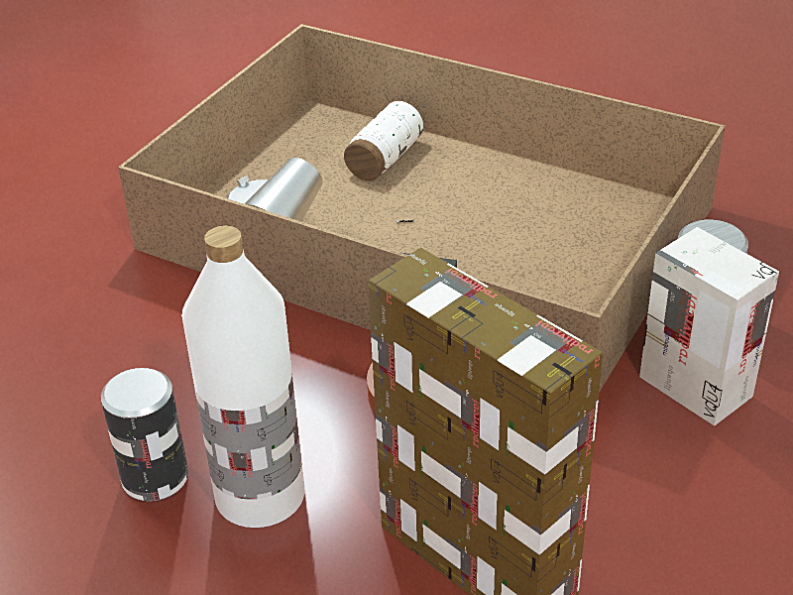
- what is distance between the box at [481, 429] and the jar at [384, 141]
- 71 cm
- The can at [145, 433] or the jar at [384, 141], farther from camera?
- The jar
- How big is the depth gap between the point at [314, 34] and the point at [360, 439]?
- 45 cm
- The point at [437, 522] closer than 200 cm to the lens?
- Yes
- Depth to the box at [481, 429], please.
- 97 cm
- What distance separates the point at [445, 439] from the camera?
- 102 cm
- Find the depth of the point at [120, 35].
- 197 cm
